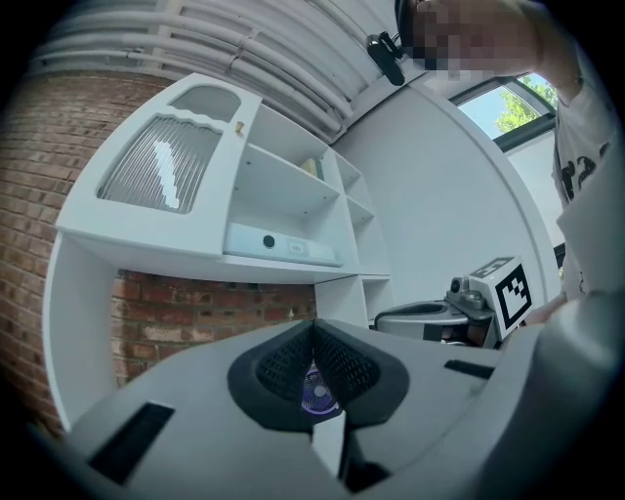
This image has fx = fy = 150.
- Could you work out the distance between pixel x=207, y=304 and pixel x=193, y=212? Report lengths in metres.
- about 0.378 metres
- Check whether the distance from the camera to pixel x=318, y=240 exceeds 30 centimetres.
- yes
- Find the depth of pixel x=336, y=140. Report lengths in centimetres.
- about 135.0 centimetres
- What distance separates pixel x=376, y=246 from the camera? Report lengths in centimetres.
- about 79.6 centimetres
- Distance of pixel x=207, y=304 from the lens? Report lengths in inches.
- about 16.9 inches
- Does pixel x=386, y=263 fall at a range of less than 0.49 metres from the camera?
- no
